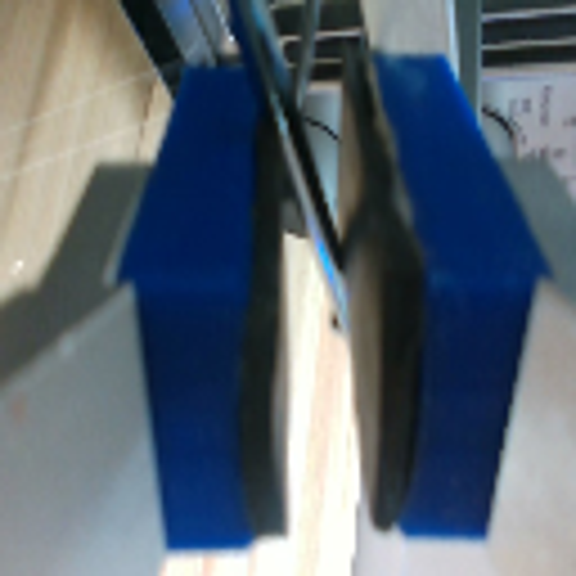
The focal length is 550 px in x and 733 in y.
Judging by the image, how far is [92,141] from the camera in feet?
0.620

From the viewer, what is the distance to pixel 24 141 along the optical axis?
164 millimetres

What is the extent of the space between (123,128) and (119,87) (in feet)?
0.035

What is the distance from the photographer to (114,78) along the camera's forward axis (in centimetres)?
19.6

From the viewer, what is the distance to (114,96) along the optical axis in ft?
0.646

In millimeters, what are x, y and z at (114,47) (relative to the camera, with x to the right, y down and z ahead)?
(-61, -62, 195)

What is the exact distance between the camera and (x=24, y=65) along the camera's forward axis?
16.3 cm

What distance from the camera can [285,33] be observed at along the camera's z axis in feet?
0.717

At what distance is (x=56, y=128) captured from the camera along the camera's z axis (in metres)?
0.175

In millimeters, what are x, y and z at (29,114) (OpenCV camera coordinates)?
(-76, -38, 165)

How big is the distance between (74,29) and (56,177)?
0.120 ft

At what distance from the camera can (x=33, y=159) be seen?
16.7cm

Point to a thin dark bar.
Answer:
[290, 159]
